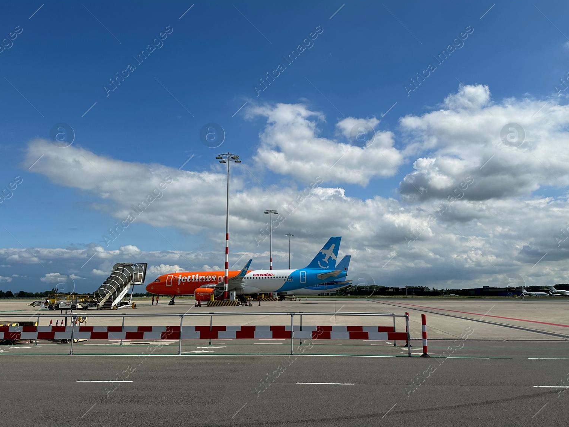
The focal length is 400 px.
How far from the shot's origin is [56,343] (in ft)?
52.8

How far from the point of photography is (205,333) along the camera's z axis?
13148 millimetres

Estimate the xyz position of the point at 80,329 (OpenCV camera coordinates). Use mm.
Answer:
(-7620, 4342, 15189)

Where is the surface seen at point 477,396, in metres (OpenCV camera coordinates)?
(3.61, 3.44, 7.57)

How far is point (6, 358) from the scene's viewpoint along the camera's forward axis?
12509mm

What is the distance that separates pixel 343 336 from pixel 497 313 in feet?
89.9

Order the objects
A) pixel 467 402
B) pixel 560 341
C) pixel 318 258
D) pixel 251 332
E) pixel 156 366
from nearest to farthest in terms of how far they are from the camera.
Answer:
pixel 467 402, pixel 156 366, pixel 251 332, pixel 560 341, pixel 318 258

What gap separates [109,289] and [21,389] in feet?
130

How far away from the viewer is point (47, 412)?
21.7 ft

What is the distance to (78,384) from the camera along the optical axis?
8731 mm

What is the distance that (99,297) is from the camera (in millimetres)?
44969

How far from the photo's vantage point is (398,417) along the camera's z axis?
634 cm

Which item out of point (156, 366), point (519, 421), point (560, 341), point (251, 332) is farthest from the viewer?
point (560, 341)

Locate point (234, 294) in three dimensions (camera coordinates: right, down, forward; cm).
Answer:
(-625, 1016, 5087)

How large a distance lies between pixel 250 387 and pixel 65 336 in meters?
8.14

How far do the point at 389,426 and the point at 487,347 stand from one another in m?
10.2

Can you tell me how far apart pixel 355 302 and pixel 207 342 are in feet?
183

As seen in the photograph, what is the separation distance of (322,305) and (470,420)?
45.4 metres

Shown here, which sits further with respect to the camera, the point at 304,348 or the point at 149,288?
the point at 149,288

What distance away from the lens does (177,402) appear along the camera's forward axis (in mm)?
7311

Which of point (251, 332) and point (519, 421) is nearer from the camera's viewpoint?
point (519, 421)

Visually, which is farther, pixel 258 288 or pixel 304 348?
pixel 258 288

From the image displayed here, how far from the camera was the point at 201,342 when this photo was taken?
16.6 m
